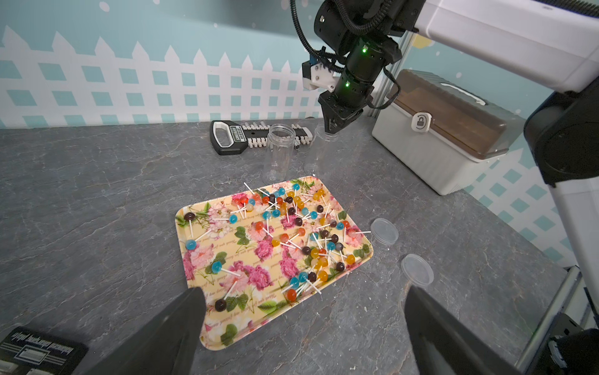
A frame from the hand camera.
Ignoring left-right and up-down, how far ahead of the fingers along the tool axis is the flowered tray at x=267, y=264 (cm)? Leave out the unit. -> 17.2
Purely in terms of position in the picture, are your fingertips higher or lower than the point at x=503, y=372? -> Higher
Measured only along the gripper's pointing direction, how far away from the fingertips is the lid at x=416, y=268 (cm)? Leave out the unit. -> 20.6
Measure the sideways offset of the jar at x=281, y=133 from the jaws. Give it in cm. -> 4.1 to the left
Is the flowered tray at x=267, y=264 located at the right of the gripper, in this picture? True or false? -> False
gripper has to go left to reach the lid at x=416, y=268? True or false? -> False
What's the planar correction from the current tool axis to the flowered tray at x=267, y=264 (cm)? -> 5.4 to the left, 16.4 down
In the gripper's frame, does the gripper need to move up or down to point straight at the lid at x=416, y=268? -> down
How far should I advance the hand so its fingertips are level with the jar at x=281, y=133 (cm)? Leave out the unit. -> 35.8
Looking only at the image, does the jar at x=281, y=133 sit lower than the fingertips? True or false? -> False
